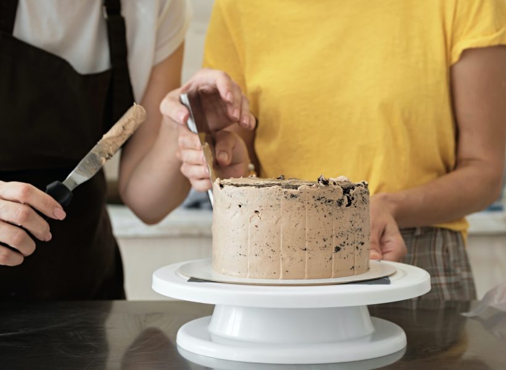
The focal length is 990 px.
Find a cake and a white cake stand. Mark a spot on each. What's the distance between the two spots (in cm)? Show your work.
Cake: pixel (290, 227), depth ≈ 101.7 cm
White cake stand: pixel (290, 319), depth ≈ 100.2 cm
Offset across the image ≈ 9.2 cm
Depth offset = 101.7 - 100.2 = 1.5 cm
Distance = √(offset across the image² + depth offset²) = √(9.2² + 1.5²) = 9.3 cm
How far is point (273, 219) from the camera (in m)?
1.02
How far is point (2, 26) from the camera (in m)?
1.33
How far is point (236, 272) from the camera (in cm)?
103.7
